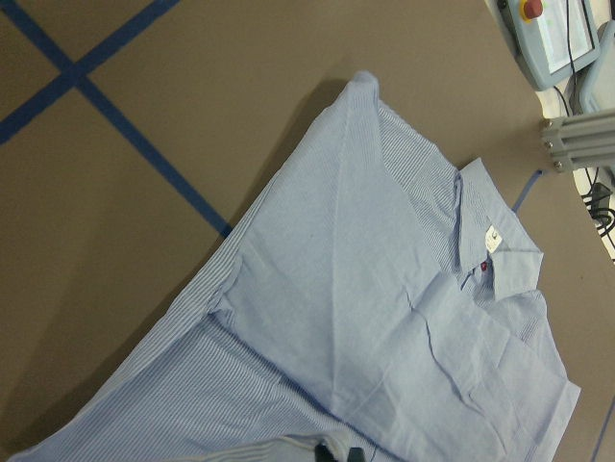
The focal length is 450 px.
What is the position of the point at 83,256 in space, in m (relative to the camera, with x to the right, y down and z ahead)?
(-0.141, 0.014, 0.281)

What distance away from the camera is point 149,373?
300 mm

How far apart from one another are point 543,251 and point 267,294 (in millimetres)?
406

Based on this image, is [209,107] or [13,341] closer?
[13,341]

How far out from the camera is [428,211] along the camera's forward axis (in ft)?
1.482

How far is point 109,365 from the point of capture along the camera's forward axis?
288mm

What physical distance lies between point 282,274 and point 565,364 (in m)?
0.477

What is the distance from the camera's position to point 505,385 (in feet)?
1.713

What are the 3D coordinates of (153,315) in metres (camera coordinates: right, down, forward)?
(-0.106, 0.056, 0.305)

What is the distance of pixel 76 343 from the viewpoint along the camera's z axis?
0.278 m

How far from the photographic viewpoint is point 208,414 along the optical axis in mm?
323

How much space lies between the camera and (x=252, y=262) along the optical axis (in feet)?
1.107

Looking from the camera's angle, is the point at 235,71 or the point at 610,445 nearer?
the point at 235,71

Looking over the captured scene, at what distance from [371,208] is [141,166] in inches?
7.98

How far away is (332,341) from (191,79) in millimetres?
234

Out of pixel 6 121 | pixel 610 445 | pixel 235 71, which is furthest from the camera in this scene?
pixel 610 445

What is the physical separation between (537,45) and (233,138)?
59.6 cm

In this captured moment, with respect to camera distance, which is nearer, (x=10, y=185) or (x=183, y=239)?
(x=10, y=185)

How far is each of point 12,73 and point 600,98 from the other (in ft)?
3.016

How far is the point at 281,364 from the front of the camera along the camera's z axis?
35.3 centimetres

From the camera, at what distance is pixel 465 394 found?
0.480 m

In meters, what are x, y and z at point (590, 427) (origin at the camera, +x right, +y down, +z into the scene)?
(0.415, 0.285, 0.653)

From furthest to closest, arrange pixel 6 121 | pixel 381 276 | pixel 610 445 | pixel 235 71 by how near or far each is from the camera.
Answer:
pixel 610 445, pixel 381 276, pixel 235 71, pixel 6 121
